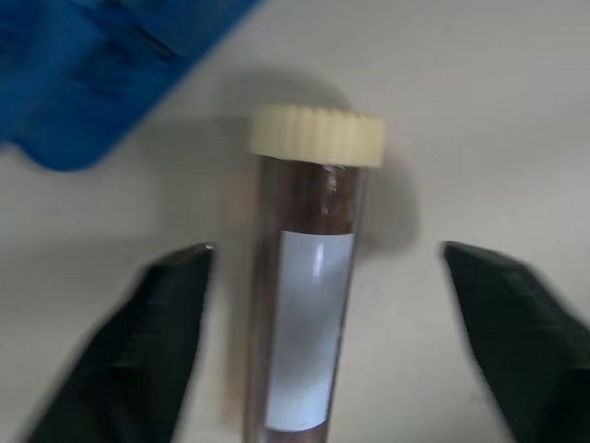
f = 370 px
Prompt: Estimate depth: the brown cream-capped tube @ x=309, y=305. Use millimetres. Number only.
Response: 95

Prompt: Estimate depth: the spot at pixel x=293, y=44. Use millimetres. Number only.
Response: 106

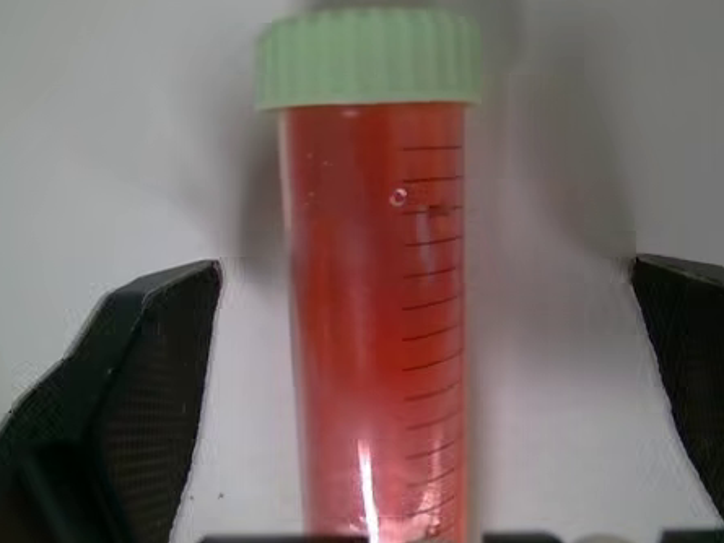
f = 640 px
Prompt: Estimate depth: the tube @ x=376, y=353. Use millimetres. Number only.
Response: 90

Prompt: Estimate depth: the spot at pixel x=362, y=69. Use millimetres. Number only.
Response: 84

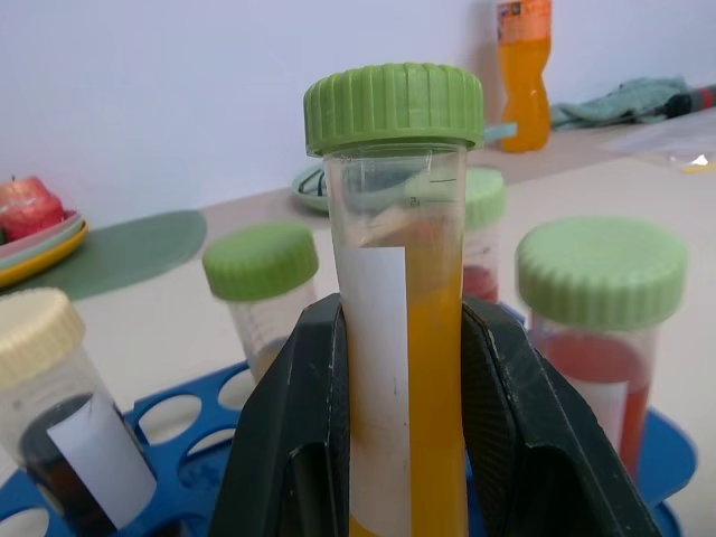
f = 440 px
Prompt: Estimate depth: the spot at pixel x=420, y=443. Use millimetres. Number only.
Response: 84

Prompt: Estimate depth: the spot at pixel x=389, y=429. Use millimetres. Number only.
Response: 84

